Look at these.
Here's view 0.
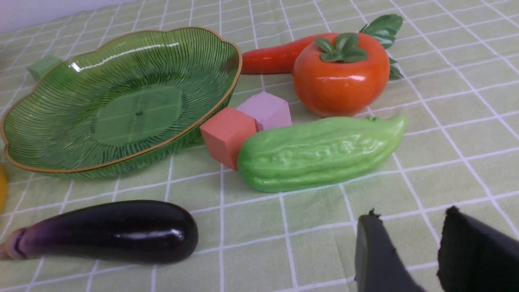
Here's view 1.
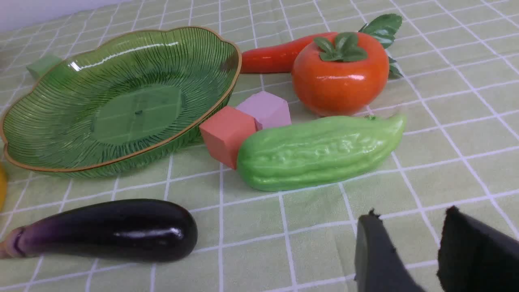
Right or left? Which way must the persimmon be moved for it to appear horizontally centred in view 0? left
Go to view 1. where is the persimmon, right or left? right
